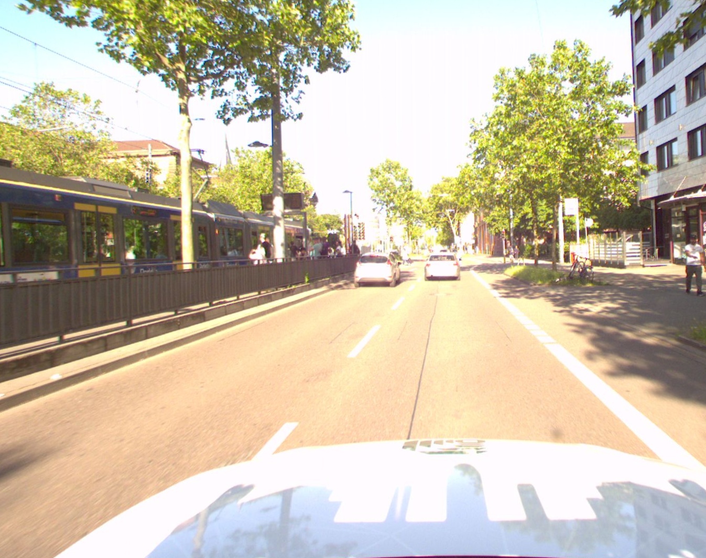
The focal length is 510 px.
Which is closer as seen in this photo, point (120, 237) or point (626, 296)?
point (626, 296)

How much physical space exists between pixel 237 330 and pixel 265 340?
1517mm

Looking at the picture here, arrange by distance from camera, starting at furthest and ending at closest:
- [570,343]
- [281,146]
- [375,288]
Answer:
[375,288], [281,146], [570,343]

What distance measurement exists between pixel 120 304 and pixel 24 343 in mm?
1798

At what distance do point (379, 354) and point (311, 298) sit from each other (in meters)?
9.35

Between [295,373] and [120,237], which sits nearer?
[295,373]

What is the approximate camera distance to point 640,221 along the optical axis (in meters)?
50.5

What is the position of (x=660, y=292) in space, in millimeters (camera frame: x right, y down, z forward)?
(9240, 418, 13923)

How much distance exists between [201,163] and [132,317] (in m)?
79.1

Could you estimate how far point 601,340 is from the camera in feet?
25.9

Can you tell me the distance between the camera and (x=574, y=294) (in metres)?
15.4

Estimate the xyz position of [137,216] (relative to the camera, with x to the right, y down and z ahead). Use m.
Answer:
(-5.96, -1.80, 15.73)

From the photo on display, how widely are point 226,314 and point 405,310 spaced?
4.37 m

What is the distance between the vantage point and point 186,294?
34.8ft

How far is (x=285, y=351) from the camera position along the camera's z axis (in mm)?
8315

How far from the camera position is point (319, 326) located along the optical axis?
1082 cm

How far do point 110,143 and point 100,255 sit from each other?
30.2m

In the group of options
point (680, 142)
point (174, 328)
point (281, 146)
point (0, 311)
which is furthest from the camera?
point (680, 142)

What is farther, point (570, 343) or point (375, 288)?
point (375, 288)

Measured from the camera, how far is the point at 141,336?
8876mm

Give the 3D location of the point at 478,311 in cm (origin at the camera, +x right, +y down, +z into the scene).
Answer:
(320, 81, 1237)

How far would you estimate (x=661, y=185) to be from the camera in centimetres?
2832

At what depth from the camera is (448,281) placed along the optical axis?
81.8ft
